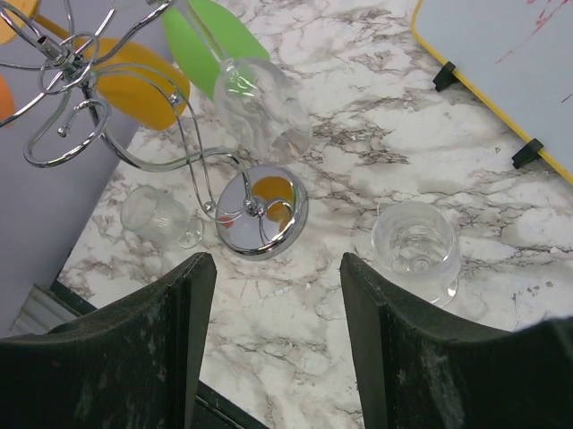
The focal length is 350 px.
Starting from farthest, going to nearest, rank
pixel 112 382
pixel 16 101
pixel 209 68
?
pixel 16 101 > pixel 209 68 > pixel 112 382

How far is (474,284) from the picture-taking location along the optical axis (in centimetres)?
38.6

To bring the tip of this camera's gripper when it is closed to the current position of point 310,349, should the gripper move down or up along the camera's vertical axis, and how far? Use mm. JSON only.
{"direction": "down", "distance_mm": 144}

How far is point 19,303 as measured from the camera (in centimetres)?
66.6

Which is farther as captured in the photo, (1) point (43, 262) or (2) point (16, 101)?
(1) point (43, 262)

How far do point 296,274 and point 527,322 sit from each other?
264 mm

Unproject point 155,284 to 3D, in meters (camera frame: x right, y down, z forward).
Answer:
(-0.041, 0.021, 0.107)

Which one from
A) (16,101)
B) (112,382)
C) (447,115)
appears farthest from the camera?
(16,101)

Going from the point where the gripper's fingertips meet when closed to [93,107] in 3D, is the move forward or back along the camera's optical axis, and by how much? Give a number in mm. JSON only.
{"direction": "forward", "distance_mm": 127}

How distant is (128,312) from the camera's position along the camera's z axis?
84 mm

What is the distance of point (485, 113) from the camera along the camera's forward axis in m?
0.446

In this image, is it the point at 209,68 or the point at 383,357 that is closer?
the point at 383,357

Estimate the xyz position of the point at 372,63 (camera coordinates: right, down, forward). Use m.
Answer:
(0.129, -0.241, 0.544)

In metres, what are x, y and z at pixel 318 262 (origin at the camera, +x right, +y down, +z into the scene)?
(0.039, 0.060, 0.468)

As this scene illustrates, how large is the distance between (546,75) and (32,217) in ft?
2.663

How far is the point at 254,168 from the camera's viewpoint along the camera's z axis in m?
0.545

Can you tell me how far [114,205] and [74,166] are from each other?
4.59 inches

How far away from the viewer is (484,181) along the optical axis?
0.419 m

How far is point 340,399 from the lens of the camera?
400 millimetres

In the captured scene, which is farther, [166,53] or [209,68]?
[166,53]

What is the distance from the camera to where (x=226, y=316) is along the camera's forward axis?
0.494 meters

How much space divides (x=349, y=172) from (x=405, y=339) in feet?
1.448

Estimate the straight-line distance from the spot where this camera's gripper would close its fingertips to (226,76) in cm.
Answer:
19.8

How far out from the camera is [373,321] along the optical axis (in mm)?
89

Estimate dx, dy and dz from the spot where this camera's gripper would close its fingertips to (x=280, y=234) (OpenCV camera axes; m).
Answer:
(-0.006, 0.005, 0.338)

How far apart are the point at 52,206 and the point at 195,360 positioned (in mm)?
699

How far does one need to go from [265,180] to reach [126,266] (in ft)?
0.970
